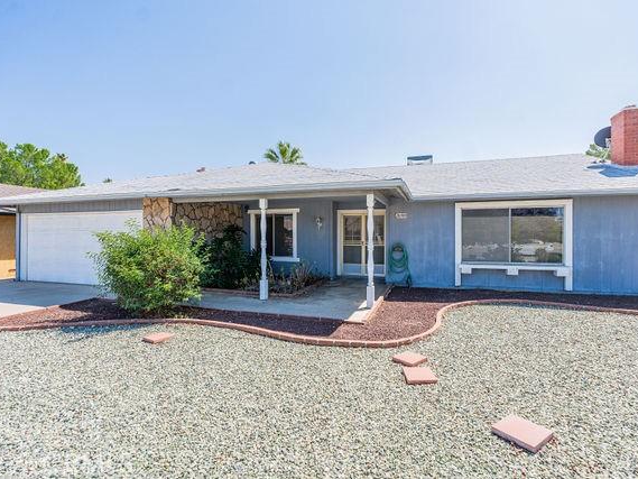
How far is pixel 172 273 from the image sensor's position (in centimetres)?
686

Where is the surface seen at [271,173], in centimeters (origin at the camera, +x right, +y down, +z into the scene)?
(-129, -183, 987)

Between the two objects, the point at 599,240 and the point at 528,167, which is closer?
the point at 599,240

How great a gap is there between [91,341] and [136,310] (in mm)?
1370

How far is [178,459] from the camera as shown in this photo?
267 centimetres

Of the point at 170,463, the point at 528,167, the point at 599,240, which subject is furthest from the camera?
the point at 528,167

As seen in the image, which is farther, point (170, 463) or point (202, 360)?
point (202, 360)

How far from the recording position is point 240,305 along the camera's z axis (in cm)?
774

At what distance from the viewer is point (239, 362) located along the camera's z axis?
4597 mm

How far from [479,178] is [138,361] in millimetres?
9482

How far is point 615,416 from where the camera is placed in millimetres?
3122

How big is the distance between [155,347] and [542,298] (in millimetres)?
8003

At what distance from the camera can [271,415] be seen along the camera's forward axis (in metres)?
3.26

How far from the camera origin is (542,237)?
28.9 feet

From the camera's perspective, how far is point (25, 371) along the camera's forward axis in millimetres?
4503

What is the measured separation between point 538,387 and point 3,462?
479 centimetres

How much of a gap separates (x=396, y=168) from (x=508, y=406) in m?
11.1

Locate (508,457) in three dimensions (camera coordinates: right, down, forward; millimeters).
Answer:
(1405, 1608, 2582)

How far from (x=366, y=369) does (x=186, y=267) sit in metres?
4.30

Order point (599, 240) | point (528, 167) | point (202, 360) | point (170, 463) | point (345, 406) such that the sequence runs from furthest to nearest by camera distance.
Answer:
point (528, 167), point (599, 240), point (202, 360), point (345, 406), point (170, 463)

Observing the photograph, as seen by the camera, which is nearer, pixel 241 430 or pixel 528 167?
pixel 241 430

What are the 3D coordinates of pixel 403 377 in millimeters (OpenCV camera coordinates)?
(970, 1582, 4047)

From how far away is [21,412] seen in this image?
3483 millimetres
